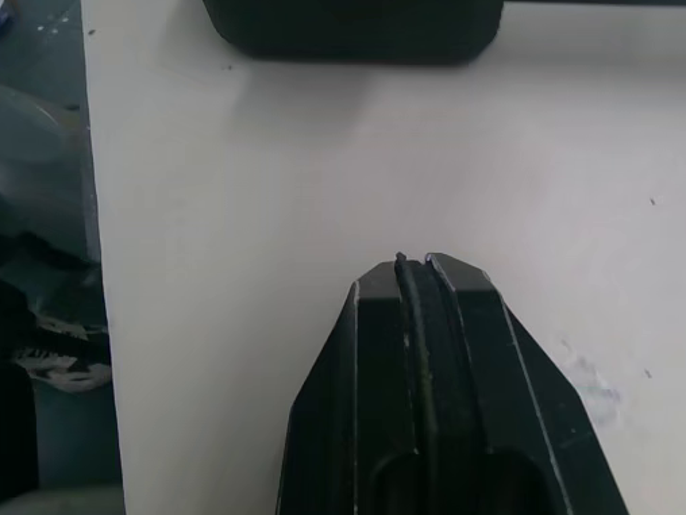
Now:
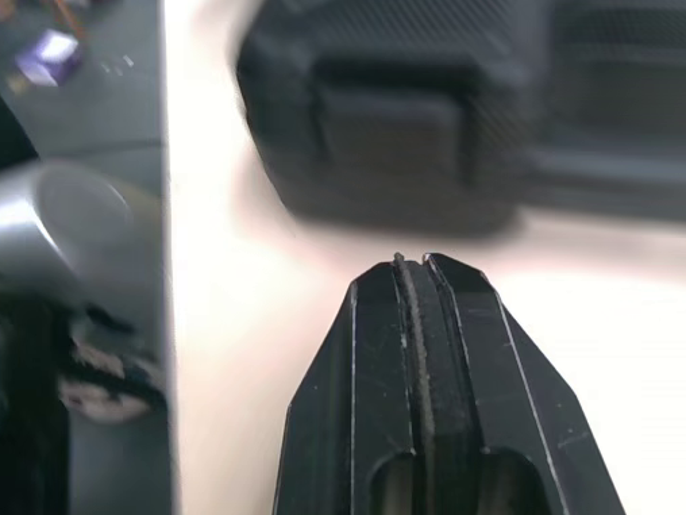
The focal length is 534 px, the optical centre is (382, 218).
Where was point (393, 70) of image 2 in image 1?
out of view
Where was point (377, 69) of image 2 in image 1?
out of view
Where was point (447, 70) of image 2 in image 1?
moved
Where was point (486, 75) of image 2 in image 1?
out of view
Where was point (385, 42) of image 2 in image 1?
out of view
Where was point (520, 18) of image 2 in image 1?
out of view
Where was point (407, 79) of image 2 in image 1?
out of view
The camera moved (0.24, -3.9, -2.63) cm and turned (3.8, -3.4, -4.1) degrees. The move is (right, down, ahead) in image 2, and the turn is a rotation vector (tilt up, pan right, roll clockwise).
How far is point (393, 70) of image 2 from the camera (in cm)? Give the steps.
In image 1: out of view, so can't triangulate
Depth by eye ≈ 10.7 cm
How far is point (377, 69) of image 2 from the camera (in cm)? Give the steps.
In image 1: out of view, so can't triangulate
Depth by eye ≈ 10.8 cm
